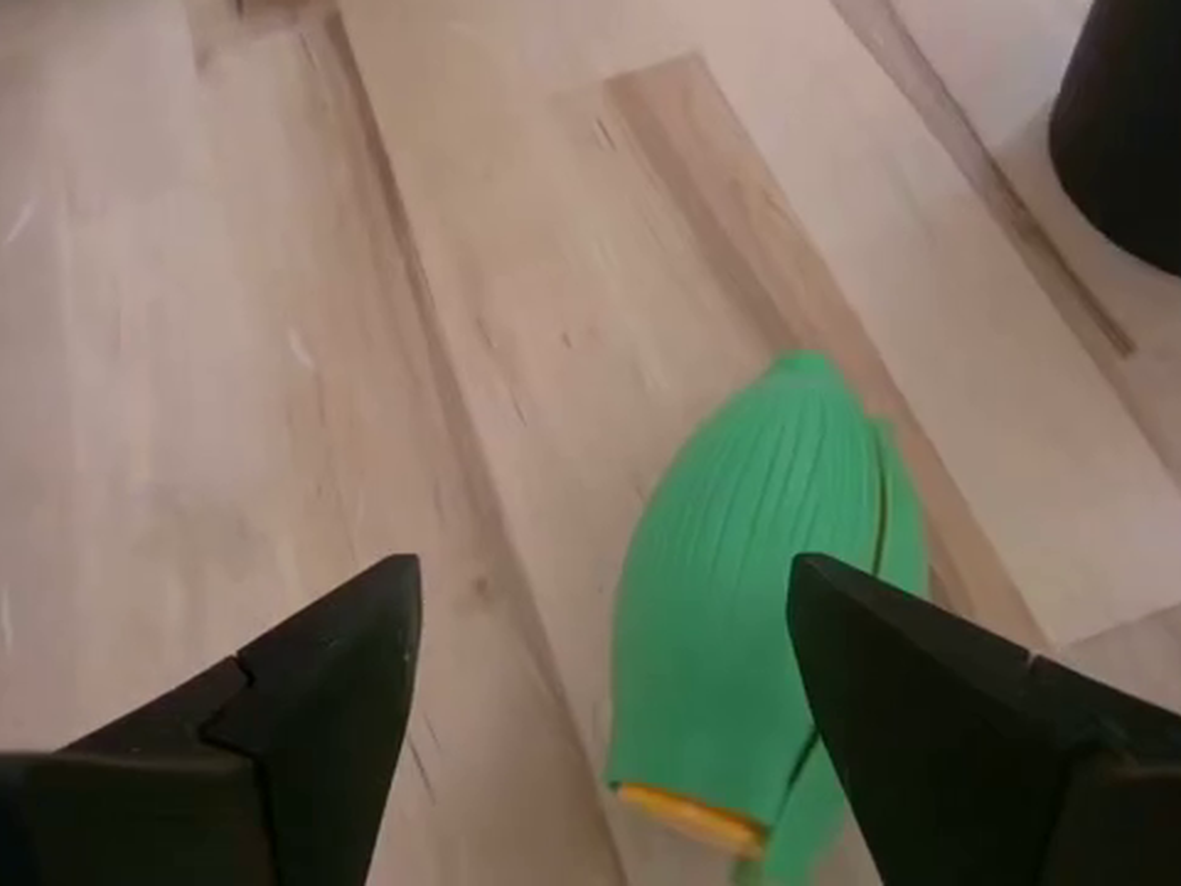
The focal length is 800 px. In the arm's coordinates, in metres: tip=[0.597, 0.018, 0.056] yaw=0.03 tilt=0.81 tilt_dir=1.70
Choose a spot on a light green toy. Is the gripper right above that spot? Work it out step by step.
Light green toy: pixel (786, 481)
Spot straight below the gripper: (625, 627)
Gap right in the image: about 0.029 m
Gap up in the image: about 0.024 m
Image right, in the arm's axes = (cos(yaw), sin(yaw)) = (cos(0.03), sin(0.03)) = (1.000, 0.030)
Image up, in the arm's axes = (-sin(yaw), cos(yaw)) = (-0.030, 1.000)
Move = gap right * image right + gap up * image up = 0.029 * (1.000, 0.030) + 0.024 * (-0.030, 1.000) = (0.028, 0.025) m
Goal = tip + move = (0.597, 0.018) + (0.028, 0.025) = (0.625, 0.043) m
Length of the move = sqrt(0.028^2 + 0.025^2) = 0.038 m
Lined up (within 0.02 m)? 0.038 >= 0.02, so no
